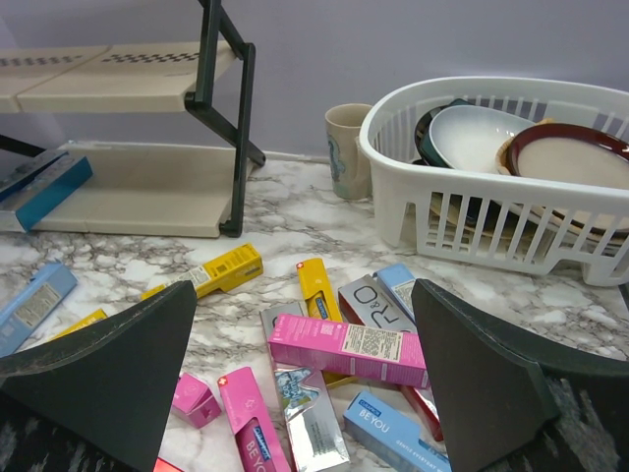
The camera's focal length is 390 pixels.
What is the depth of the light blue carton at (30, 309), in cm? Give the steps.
Physical span ≈ 4.4 cm
Opposite edges: (16, 296), (42, 320)
Span in pixels = √((42 - 16)² + (320 - 296)²) = 35 px
Depth = focal length · physical span / span in pixels = 390 · 4.4 / 35 = 49.0 cm
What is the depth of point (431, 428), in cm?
36.1
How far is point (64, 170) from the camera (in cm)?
68.6
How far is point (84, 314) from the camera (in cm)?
51.6
